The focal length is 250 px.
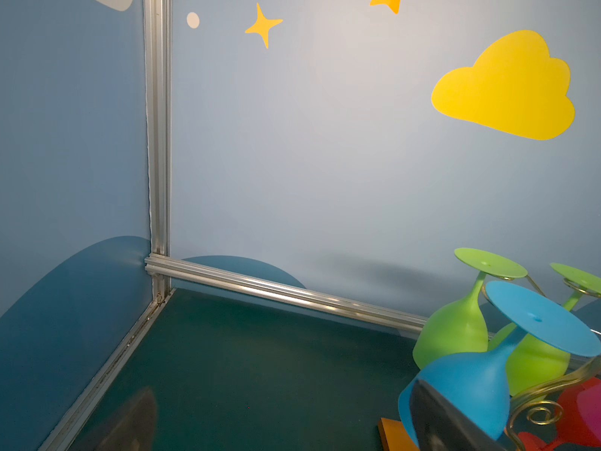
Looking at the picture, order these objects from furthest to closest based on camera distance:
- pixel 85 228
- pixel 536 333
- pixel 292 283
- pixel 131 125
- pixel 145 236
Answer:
pixel 292 283
pixel 145 236
pixel 131 125
pixel 85 228
pixel 536 333

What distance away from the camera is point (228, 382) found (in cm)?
43.3

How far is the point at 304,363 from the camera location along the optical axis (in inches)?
20.12

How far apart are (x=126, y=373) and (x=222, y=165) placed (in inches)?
15.62

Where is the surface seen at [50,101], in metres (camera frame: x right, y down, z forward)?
(-0.291, -0.134, 0.286)

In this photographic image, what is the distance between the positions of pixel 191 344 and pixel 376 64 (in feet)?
1.93

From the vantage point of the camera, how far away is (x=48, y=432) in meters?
0.32

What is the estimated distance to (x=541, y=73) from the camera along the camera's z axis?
1.557 ft

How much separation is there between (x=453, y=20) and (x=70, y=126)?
573 millimetres

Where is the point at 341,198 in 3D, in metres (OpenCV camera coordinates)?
(0.083, -0.048, 0.547)

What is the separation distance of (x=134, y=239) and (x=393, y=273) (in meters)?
0.57

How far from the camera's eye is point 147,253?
1.757 ft

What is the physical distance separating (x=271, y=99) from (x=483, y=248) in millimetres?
541

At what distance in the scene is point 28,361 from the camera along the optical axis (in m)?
0.28

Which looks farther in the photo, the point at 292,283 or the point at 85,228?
the point at 292,283

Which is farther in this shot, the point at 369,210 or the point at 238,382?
the point at 369,210

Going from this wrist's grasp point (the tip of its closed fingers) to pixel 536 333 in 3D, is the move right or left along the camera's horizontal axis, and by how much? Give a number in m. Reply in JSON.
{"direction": "right", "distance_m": 0.181}

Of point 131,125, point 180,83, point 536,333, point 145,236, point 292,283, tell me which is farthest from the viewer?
point 292,283

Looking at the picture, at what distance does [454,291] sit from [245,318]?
509 millimetres

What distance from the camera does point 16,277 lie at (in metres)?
0.26

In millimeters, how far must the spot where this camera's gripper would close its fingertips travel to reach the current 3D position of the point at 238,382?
422

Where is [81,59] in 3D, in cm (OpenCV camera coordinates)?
(-28.0, -19.6, 32.2)

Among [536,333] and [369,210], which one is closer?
[536,333]

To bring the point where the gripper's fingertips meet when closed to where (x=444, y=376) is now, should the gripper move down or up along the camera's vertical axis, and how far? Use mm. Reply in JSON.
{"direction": "down", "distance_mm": 82}

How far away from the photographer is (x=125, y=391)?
372 millimetres

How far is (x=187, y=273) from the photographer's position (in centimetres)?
55.6

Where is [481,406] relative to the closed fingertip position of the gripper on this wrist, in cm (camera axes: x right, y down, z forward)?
(17.3, 9.4, 14.3)
